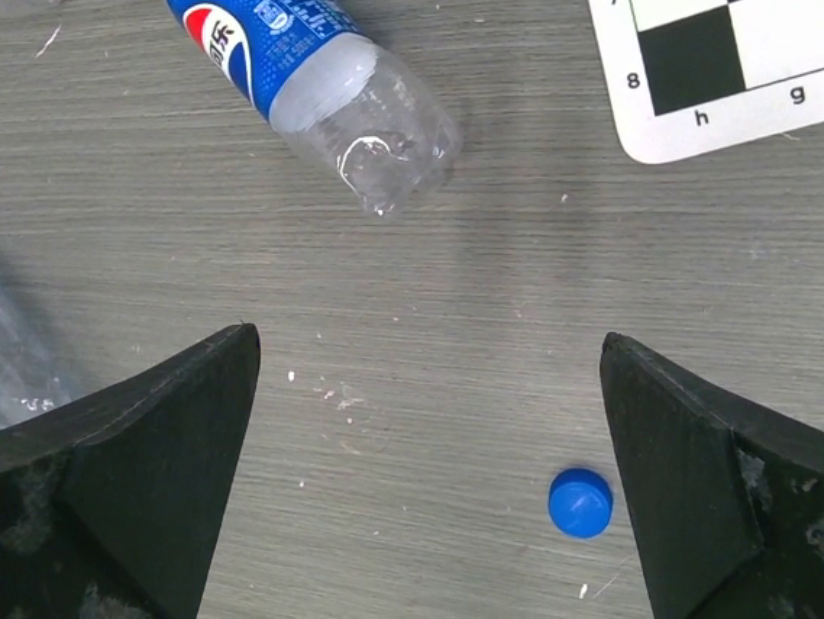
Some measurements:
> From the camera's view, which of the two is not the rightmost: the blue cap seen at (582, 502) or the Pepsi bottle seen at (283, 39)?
the Pepsi bottle
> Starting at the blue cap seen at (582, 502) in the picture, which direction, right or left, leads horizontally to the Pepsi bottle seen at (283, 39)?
left
